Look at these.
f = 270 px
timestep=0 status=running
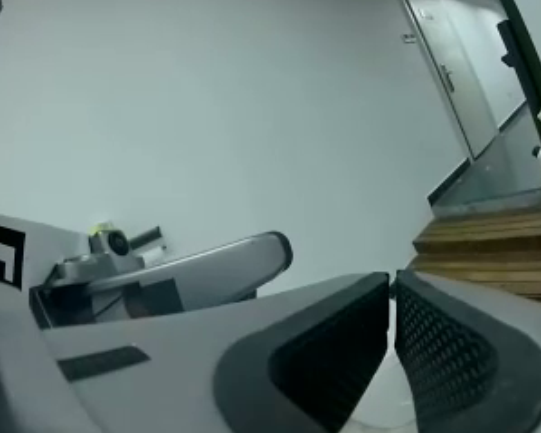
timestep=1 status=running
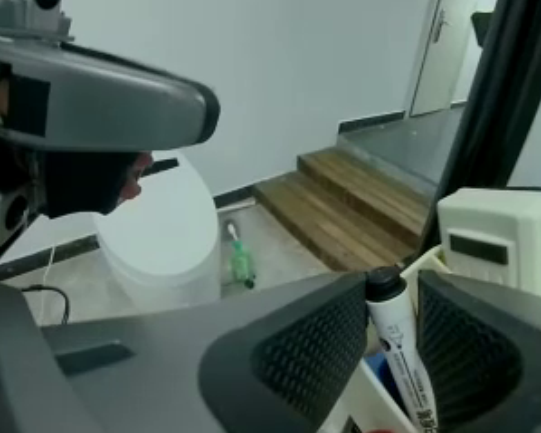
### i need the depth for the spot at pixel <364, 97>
197 cm

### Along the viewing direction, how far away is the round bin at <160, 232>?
98 cm

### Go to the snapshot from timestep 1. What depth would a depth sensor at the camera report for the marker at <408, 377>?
11 cm

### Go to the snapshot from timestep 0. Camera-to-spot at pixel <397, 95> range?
199 cm

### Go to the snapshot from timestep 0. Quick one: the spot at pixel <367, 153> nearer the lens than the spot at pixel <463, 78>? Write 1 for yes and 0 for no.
1

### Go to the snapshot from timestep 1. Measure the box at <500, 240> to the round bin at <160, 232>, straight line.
100 cm

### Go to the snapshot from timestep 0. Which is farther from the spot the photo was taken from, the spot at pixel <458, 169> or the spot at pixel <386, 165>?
The spot at pixel <458, 169>

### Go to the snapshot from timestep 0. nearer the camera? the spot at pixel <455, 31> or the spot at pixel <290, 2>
The spot at pixel <290, 2>

